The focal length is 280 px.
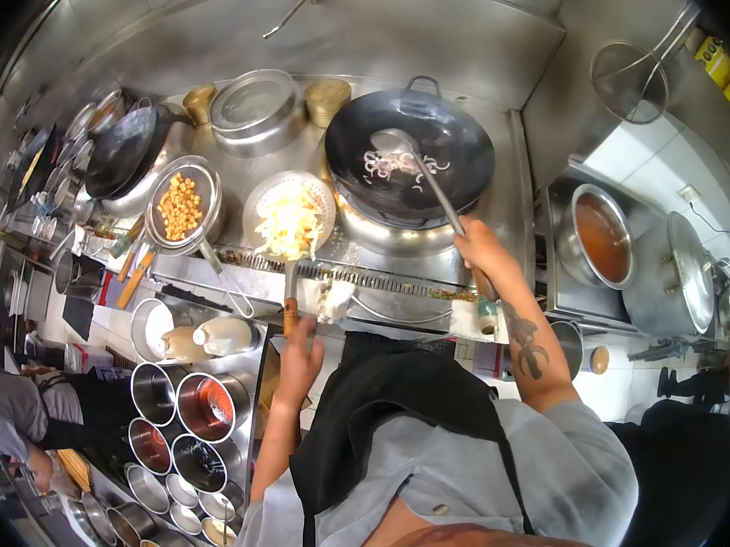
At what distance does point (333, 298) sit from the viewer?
65.8 centimetres

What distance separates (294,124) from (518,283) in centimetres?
85.4

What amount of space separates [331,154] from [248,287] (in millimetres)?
419

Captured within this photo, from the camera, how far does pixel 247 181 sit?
87.9 cm

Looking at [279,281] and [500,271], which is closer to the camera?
[500,271]

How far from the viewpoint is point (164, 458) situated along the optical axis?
0.50 m

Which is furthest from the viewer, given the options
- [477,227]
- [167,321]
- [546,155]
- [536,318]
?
[546,155]

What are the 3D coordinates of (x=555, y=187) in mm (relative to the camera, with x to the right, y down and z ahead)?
(549, -250, 645)

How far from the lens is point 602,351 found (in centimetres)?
103.8

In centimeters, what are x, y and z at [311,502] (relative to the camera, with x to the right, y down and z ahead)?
(-5.0, 21.2, 19.2)

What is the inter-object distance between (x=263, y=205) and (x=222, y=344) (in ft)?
1.38

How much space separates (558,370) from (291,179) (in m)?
0.78

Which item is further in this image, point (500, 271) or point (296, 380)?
point (296, 380)

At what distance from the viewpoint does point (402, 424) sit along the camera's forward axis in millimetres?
276

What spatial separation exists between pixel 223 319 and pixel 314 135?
705 mm

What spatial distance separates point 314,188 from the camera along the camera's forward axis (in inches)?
29.52

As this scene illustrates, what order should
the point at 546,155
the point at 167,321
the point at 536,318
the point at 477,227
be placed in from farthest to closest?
the point at 546,155 → the point at 167,321 → the point at 477,227 → the point at 536,318

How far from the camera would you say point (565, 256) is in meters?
0.62

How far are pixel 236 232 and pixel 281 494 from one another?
0.75 meters

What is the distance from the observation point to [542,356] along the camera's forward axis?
0.35 metres

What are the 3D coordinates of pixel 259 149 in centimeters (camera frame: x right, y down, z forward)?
(-37.6, -44.5, 88.3)

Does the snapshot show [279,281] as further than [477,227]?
Yes

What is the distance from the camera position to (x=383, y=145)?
27.78 inches
